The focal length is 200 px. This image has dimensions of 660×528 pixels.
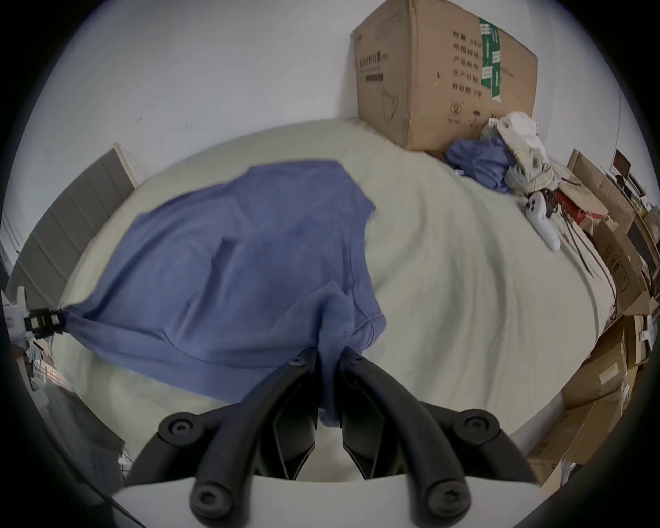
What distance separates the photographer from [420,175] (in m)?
0.348

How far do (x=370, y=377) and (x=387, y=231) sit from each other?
20.9cm

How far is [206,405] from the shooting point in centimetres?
12.9

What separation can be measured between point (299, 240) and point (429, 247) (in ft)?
0.541

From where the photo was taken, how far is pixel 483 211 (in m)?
0.267

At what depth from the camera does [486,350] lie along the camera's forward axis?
139 mm

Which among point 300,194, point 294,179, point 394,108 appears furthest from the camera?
point 394,108

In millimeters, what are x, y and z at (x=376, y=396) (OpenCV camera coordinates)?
(17, 49, 60)

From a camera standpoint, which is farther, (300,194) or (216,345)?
(300,194)

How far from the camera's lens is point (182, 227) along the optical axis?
0.919ft

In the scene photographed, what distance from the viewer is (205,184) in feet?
1.441

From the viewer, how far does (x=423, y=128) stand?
1.337ft

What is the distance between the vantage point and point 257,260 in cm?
22.9

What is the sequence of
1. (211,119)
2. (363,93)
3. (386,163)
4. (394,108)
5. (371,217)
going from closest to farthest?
1. (371,217)
2. (386,163)
3. (394,108)
4. (363,93)
5. (211,119)

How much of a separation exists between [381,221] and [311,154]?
32.0 cm

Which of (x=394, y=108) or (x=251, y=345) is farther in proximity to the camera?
(x=394, y=108)

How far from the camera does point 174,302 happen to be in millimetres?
193

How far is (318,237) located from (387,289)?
108 mm

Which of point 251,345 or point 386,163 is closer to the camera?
point 251,345

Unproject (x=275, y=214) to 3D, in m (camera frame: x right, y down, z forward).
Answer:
(-0.083, -0.075, 0.280)

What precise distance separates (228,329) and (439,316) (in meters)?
0.213

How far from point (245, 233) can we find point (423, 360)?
0.872 ft

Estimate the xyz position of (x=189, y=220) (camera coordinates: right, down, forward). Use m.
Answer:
(-0.258, -0.082, 0.293)
